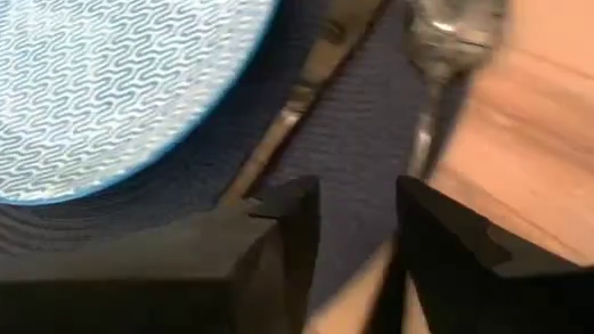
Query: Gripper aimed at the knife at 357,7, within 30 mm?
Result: nope
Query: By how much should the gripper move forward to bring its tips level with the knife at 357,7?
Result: approximately 7.3 cm
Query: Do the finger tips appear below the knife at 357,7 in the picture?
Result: yep
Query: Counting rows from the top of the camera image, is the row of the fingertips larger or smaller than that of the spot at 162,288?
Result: smaller
